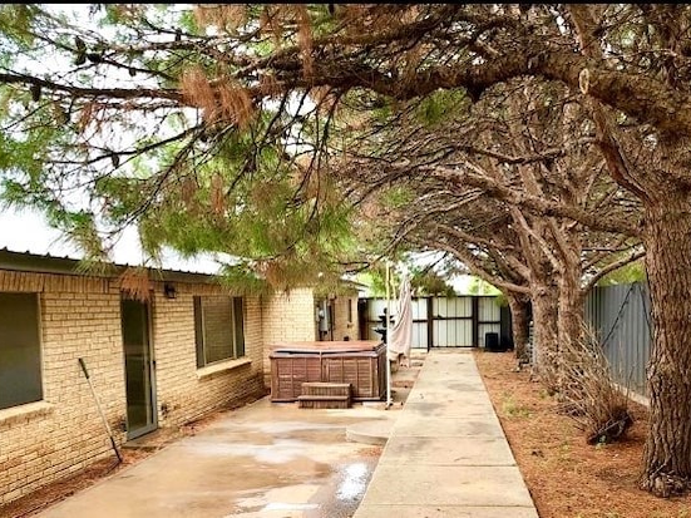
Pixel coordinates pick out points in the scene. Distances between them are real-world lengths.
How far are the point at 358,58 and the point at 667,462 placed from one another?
3.76 metres

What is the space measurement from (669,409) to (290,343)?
9.02m

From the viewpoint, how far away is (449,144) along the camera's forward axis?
18.9ft

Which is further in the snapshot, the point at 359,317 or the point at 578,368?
the point at 359,317

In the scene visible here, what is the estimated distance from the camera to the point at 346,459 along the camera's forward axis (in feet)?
23.2

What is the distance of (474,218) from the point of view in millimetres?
12520

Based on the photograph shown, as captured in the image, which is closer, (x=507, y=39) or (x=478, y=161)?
(x=507, y=39)

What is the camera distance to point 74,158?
12.7 ft

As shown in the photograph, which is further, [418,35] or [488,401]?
[488,401]

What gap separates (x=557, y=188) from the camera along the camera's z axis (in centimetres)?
820

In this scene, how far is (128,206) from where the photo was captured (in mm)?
3904

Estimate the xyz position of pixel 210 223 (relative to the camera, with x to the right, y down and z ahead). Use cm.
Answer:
(-86, -22, 391)

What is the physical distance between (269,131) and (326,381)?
7.89 metres

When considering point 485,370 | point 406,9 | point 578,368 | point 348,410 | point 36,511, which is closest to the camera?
point 406,9

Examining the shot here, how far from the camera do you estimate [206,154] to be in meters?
4.06

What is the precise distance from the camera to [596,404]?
252 inches

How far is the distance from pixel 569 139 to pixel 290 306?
8.88m

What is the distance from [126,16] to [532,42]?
7.56ft

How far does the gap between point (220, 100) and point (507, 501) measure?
351 cm

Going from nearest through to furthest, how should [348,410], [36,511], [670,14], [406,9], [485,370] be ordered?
[406,9]
[670,14]
[36,511]
[348,410]
[485,370]

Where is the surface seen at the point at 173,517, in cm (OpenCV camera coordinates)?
(-145, 218, 518)

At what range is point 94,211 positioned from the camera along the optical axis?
3.87 m

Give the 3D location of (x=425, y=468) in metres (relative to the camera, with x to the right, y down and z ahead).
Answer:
(0.73, 1.90, 5.64)
